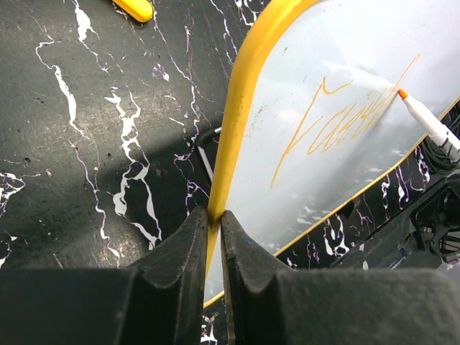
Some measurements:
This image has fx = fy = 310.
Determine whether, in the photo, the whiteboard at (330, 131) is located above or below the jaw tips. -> In the photo, the whiteboard at (330, 131) is above the jaw tips.
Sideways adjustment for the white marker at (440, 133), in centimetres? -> Something like 13.5 centimetres right.
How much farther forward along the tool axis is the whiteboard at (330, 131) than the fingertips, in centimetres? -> Roughly 2.8 centimetres.
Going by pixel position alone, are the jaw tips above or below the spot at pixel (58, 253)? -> In the camera image, the jaw tips are above the spot at pixel (58, 253).
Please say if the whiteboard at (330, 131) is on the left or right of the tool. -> Right, no doubt.
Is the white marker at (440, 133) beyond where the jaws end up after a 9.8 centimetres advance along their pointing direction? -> No.
